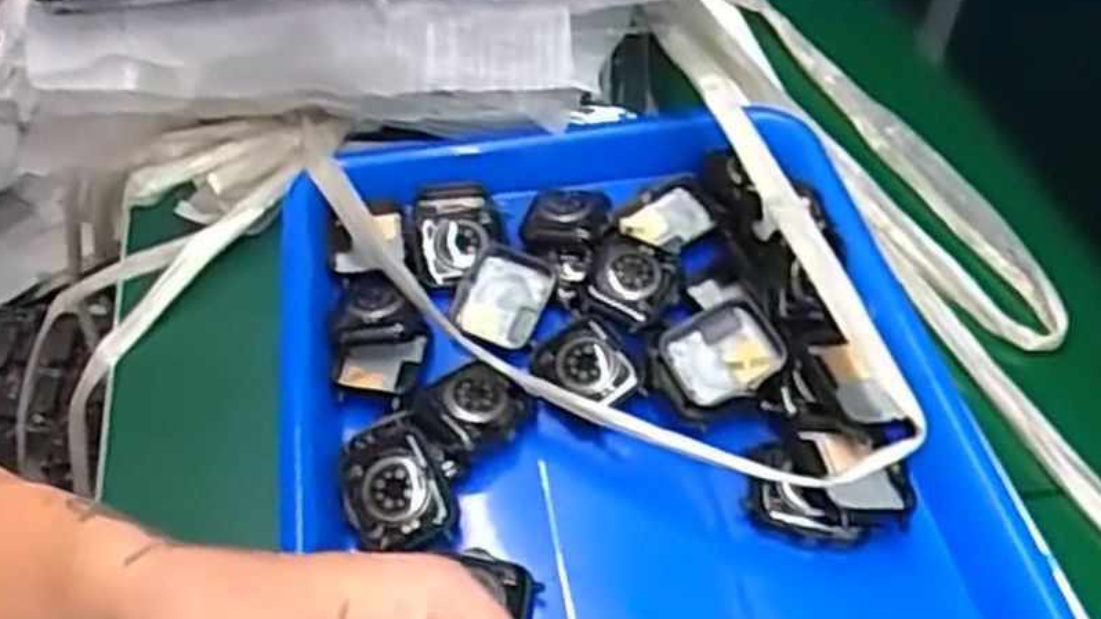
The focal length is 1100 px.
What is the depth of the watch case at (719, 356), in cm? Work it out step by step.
Opposite edges: (659, 388), (771, 328)
Real span ≈ 5.0 cm
Span in pixels = √((771 − 659)² + (388 − 328)²) = 127 px
Depth = focal length × real span ÷ span in pixels = 1100 × 5.0 ÷ 127 = 43.3 cm
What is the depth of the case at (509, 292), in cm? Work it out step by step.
Opposite edges: (523, 253), (480, 341)
Real span ≈ 4.3 cm
Span in pixels = √((523 − 480)² + (341 − 253)²) = 98 px
Depth = focal length × real span ÷ span in pixels = 1100 × 4.3 ÷ 98 = 48.3 cm
